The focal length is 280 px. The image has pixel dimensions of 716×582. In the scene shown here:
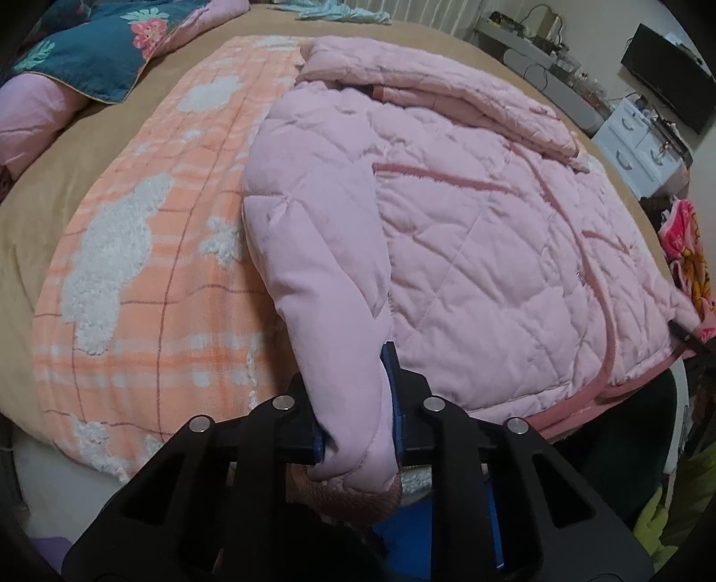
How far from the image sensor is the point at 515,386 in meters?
0.130

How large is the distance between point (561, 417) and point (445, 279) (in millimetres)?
137

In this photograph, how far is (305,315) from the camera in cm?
9.1

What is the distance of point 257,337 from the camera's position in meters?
0.135

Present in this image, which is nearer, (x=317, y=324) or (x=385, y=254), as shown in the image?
(x=317, y=324)

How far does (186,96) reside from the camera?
26.9 centimetres

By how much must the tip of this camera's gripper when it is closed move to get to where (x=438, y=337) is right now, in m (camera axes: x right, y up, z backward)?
(0.041, 0.008, -0.002)

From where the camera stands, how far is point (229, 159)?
0.653 feet

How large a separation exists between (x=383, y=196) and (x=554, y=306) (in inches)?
5.50

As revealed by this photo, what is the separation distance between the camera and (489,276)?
0.150 meters

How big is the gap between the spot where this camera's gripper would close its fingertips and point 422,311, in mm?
40

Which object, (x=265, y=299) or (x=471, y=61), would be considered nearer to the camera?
(x=265, y=299)

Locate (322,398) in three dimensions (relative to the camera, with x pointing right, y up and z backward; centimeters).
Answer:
(-1.0, -3.4, -7.7)

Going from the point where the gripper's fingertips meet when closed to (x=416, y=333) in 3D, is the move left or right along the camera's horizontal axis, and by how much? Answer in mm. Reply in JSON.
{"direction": "right", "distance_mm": 29}

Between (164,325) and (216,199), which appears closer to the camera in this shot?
(164,325)

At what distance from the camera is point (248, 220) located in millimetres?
129

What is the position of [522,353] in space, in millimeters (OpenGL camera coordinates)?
(95, -39, -136)

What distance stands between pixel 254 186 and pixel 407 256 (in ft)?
0.305

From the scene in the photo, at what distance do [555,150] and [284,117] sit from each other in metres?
0.394

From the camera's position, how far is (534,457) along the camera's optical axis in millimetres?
52

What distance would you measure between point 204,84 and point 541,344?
51.8 cm

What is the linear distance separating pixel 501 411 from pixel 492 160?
0.761ft

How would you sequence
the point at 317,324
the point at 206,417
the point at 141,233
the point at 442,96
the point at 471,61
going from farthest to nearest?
the point at 471,61
the point at 442,96
the point at 141,233
the point at 317,324
the point at 206,417

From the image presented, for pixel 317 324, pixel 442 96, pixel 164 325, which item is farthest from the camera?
pixel 442 96

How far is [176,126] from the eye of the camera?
22.4 cm

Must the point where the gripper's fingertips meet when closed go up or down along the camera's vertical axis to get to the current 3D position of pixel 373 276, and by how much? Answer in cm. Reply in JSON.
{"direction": "up", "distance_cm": 3.9}

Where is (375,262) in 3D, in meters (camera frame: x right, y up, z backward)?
(0.008, 0.011, -0.126)
